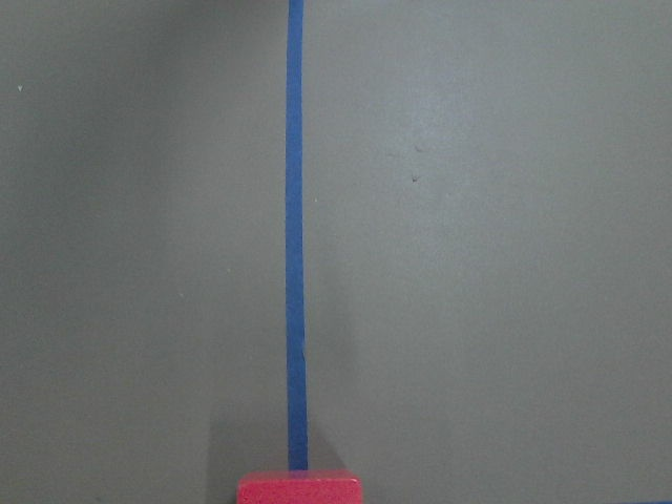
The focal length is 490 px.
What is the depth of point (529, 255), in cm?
29.2
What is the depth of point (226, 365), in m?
0.26
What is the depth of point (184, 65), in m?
0.32
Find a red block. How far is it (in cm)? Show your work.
Position in the image: (284, 487)
Edges: (238, 486), (360, 486)
Size in pixels = 360 - 238 = 122 px
Physical size ≈ 5.0 cm
Distance = focal length * physical size / size in pixels = 490 * 5.0 / 122 = 20.1 cm
